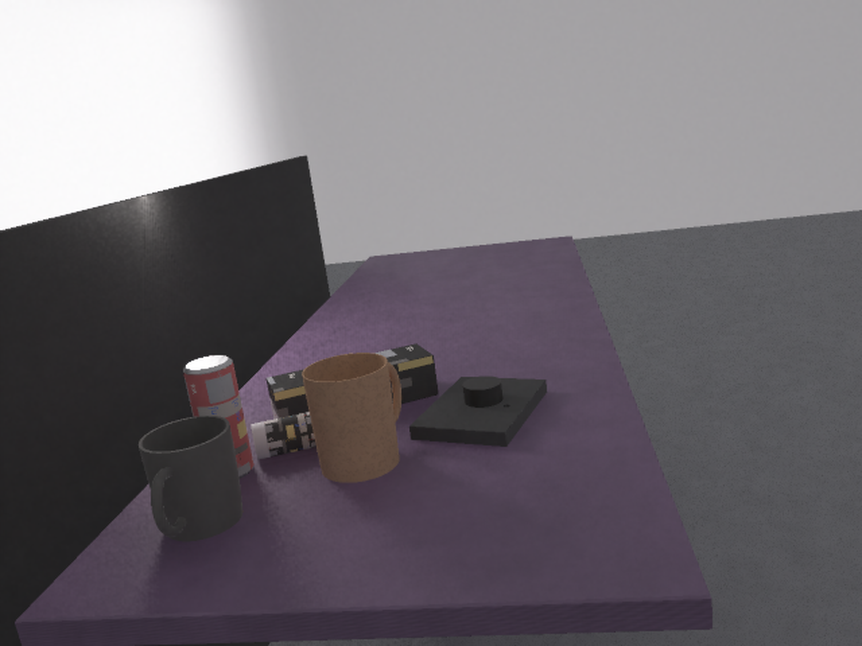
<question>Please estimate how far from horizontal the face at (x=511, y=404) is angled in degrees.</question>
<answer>1</answer>
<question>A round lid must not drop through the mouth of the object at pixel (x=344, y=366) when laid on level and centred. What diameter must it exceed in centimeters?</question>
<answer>9</answer>
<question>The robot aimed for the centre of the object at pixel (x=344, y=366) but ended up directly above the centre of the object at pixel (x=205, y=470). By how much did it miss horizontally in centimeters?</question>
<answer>18</answer>
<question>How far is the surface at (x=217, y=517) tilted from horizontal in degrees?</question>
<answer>85</answer>
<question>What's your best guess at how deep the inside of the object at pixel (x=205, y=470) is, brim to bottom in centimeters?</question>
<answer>9</answer>
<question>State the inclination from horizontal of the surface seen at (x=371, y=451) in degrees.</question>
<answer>88</answer>
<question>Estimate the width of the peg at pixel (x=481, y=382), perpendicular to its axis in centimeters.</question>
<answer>5</answer>
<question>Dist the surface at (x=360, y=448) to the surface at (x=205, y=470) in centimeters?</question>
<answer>16</answer>
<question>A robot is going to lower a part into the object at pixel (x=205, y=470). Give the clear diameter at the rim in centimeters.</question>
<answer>8</answer>
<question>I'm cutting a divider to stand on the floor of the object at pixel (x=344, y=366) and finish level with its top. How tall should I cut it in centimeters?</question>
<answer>11</answer>
